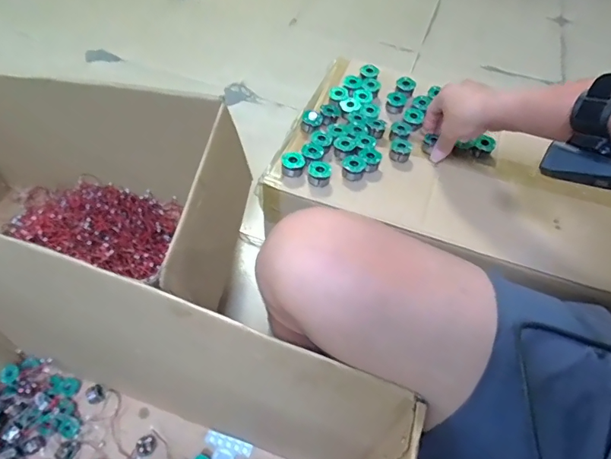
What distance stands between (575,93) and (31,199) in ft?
3.63

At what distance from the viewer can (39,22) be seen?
1683mm

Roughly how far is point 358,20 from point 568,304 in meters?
1.68

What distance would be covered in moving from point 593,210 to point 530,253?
0.495ft

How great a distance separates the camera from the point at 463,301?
1.148ft

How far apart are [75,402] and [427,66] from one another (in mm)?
1429

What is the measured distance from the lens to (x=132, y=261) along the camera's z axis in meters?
0.89

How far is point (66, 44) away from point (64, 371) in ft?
4.51

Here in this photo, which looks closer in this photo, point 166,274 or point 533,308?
point 533,308

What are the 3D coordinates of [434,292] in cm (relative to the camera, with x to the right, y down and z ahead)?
(10.3, 5.0, 34.8)

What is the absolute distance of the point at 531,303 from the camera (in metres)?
0.39

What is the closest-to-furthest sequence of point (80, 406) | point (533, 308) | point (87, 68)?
point (533, 308) < point (80, 406) < point (87, 68)

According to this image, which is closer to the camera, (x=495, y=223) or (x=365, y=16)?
(x=495, y=223)

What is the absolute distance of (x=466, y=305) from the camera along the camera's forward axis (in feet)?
1.14

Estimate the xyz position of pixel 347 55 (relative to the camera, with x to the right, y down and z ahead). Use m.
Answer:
(0.148, -0.610, 1.525)

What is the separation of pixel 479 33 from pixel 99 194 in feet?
5.19

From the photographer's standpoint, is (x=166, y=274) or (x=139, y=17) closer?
(x=166, y=274)

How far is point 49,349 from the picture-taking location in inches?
29.68

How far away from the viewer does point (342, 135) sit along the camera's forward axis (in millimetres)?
633

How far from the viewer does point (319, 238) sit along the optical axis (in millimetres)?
352

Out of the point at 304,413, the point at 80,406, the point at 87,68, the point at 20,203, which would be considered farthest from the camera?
the point at 87,68

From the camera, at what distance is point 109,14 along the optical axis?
1722 mm

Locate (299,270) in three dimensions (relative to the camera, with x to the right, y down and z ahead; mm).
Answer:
(-5, 33, 344)
